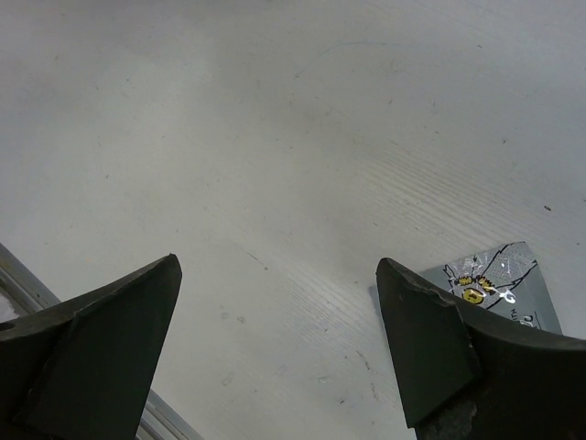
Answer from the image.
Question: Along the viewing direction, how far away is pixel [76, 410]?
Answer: In this image, the depth of pixel [76, 410] is roughly 7.9 cm.

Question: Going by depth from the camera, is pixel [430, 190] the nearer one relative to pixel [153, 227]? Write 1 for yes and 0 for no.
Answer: 1

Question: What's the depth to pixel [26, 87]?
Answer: Along the camera's viewing axis, pixel [26, 87] is 38.1 cm out.

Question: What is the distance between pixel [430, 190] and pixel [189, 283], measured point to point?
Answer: The estimated distance from pixel [189, 283] to pixel [430, 190] is 21.1 cm.

